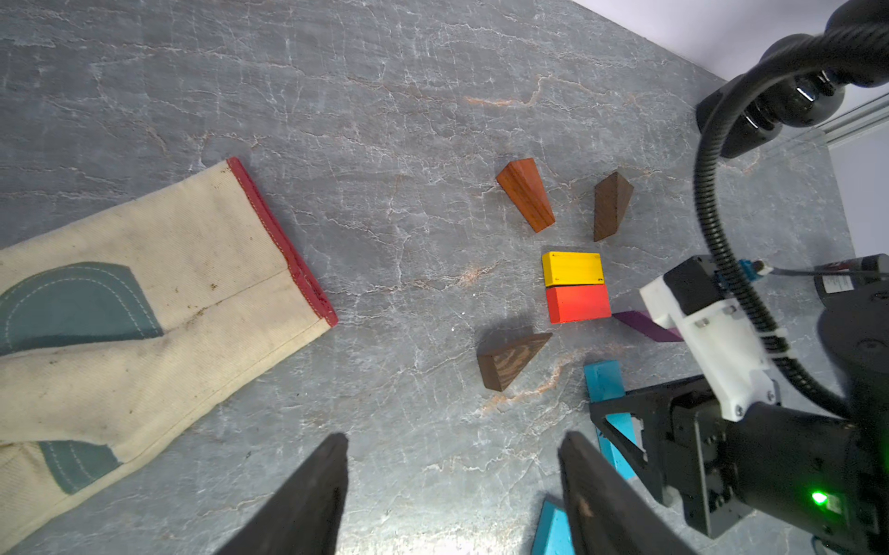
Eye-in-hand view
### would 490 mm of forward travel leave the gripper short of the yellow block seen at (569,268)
No.

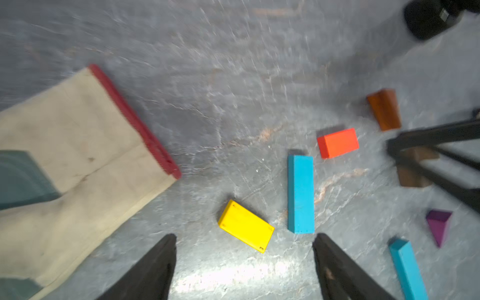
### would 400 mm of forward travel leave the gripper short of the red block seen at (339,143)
No.

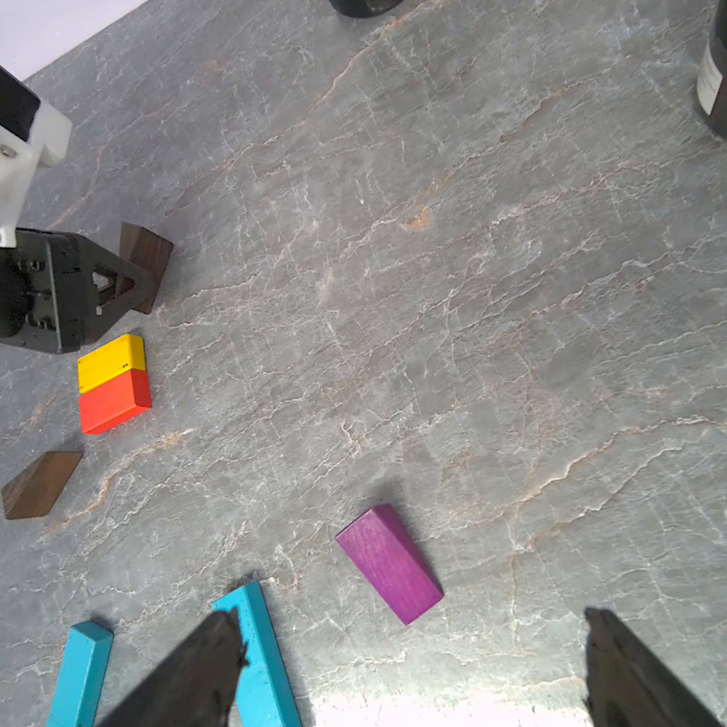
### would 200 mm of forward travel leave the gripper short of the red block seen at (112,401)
Yes.

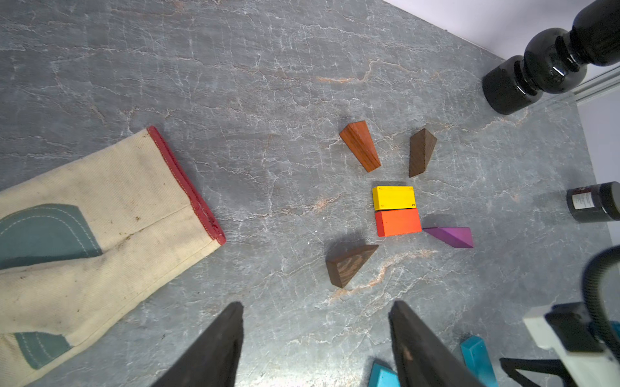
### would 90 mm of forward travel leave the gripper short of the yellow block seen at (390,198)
Yes.

